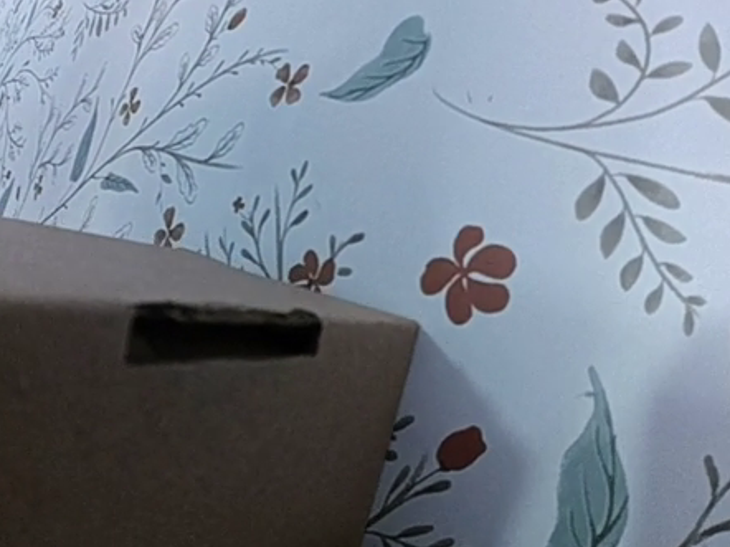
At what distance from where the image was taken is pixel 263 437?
0.224 ft

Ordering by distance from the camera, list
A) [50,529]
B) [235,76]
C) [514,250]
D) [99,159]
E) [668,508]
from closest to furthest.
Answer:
1. [50,529]
2. [668,508]
3. [514,250]
4. [235,76]
5. [99,159]

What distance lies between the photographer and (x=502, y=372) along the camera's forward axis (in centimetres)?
8.8

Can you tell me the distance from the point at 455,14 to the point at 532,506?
3.61 inches

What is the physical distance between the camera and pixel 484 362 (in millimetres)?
90

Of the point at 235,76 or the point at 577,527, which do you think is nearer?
the point at 577,527

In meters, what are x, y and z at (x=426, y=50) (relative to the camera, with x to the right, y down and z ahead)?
(0.013, -0.045, 0.107)

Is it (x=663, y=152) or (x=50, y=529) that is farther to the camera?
(x=663, y=152)

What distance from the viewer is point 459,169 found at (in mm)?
99

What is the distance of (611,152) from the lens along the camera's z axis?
3.23 inches

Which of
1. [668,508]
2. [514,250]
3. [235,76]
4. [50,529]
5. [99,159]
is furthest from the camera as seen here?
[99,159]

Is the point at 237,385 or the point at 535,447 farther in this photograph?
the point at 535,447

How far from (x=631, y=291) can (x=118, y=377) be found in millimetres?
69

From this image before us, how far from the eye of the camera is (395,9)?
0.372ft

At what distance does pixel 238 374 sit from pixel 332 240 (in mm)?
55

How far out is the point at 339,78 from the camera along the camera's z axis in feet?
0.395

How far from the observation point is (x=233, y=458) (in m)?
0.064

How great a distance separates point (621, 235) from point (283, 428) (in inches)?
2.23

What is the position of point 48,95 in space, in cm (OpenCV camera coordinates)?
(-16.1, -9.2, 24.7)

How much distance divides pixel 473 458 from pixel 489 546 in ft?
0.050

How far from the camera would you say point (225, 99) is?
0.478ft

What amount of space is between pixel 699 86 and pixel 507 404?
0.059m

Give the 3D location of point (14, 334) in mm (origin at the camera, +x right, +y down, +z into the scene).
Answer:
(-29, 5, 40)
